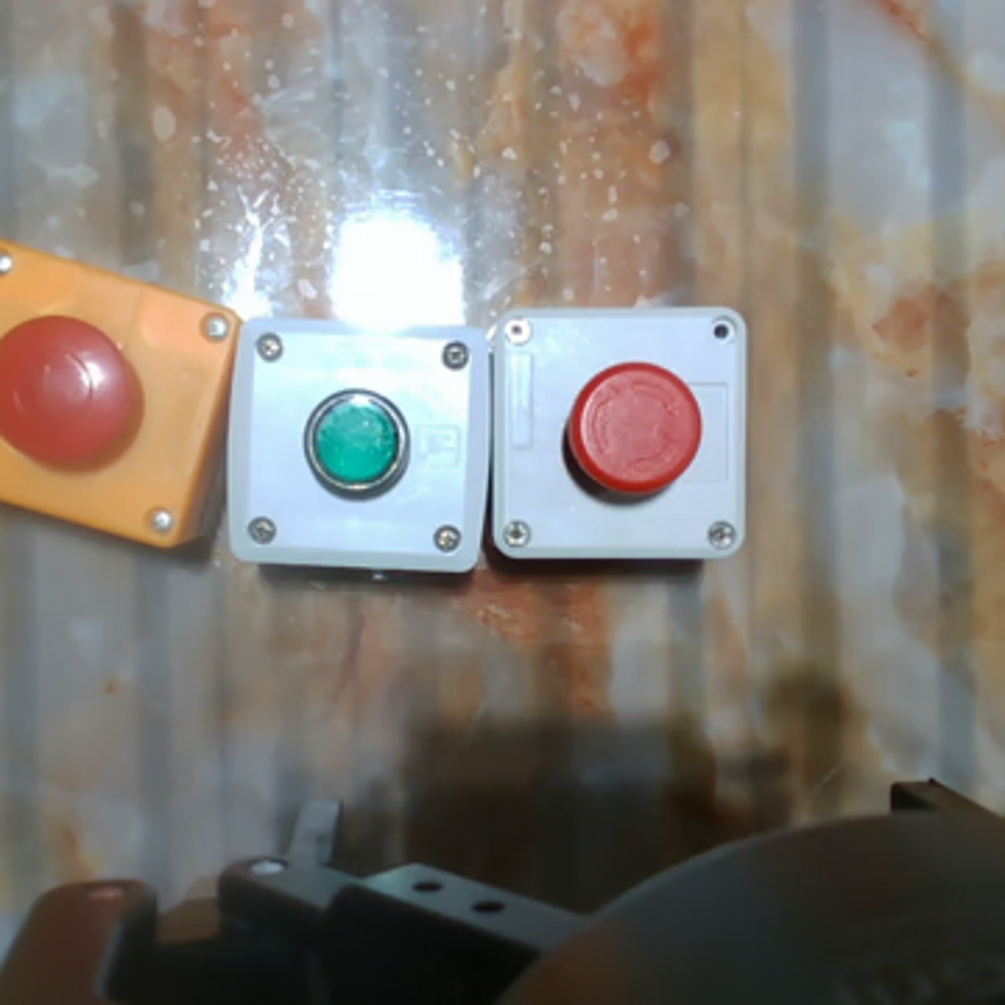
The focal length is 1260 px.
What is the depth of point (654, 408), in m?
0.336
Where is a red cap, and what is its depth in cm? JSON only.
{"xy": [57, 386], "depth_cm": 34.3}
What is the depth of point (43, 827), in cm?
43.2
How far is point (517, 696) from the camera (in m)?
0.432
